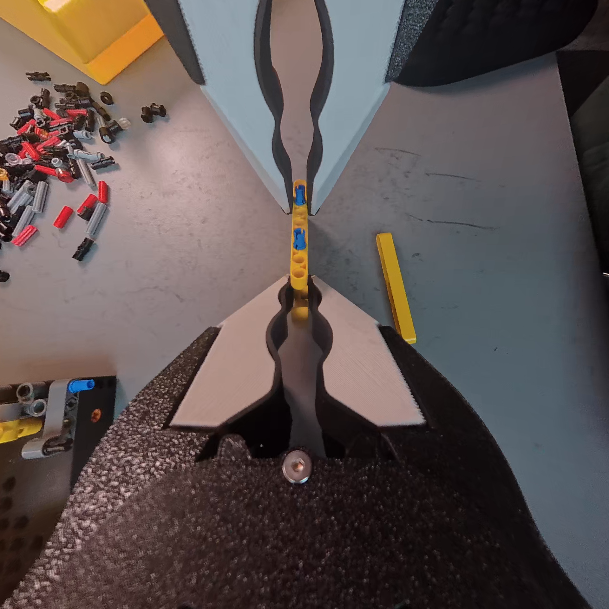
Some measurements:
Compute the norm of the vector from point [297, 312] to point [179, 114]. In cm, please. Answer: 18.6
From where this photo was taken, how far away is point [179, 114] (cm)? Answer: 19.7
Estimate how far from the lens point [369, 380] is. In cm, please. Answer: 7.6
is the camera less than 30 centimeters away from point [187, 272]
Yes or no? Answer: yes
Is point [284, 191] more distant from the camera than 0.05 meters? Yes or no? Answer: yes
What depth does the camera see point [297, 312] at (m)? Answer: 0.140
